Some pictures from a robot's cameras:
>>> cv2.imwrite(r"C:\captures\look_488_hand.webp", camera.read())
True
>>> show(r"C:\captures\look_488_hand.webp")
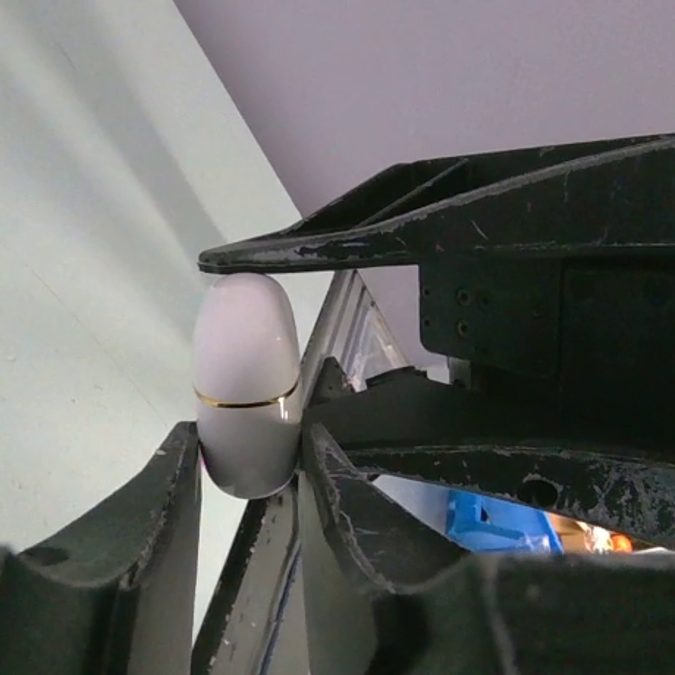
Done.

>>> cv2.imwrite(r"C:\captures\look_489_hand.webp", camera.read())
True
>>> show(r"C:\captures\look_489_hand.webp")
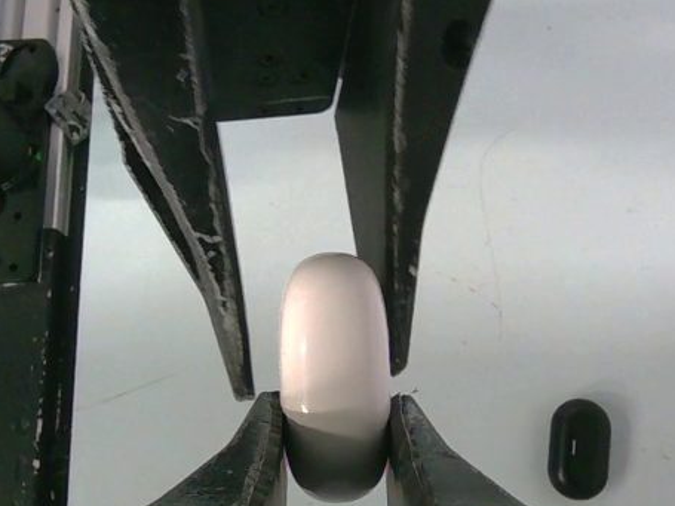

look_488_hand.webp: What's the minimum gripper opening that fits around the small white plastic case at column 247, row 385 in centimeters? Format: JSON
{"value_cm": 2.2}
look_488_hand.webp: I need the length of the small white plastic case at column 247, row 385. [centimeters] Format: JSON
{"value_cm": 4.8}
